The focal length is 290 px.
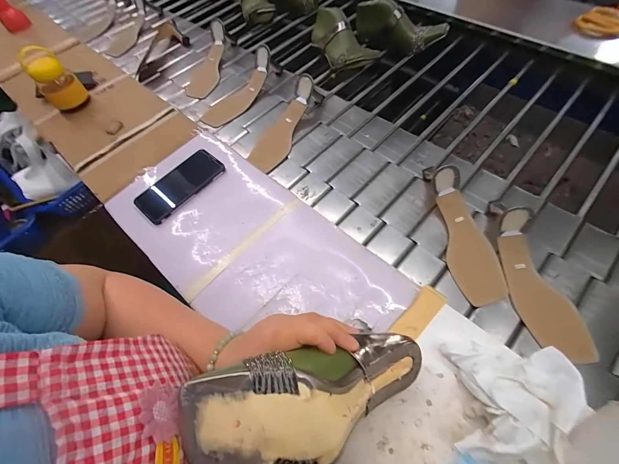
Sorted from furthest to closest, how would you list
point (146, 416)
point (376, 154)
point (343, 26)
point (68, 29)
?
point (68, 29), point (343, 26), point (376, 154), point (146, 416)

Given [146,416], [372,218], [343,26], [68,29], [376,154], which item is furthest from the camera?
[68,29]

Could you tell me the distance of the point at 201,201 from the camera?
0.526 metres

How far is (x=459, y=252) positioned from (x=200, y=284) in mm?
427

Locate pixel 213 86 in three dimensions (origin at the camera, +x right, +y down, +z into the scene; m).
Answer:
(-0.256, -0.388, 0.767)

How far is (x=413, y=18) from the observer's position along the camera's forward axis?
0.790 m

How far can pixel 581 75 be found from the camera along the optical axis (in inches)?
26.39

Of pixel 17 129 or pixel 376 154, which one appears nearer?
pixel 376 154

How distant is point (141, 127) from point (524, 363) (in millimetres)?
773

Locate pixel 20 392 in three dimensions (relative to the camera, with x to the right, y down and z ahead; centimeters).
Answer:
(-16.4, 9.1, 16.3)

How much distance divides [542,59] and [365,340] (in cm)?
84.9

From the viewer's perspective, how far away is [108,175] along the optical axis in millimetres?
613

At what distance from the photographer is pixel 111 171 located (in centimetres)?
61.5

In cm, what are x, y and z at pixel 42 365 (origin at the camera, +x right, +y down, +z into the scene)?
(-16.4, 8.2, 17.6)

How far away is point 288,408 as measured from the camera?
207 millimetres

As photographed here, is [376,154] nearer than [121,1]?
Yes

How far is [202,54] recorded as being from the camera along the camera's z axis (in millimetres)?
822

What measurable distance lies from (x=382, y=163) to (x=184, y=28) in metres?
0.811

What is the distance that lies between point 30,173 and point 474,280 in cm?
107.2

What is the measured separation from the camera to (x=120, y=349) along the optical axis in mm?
221

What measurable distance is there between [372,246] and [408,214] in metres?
0.098

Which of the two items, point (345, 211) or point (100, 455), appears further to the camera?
point (345, 211)

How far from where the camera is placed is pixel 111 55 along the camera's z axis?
2.921ft
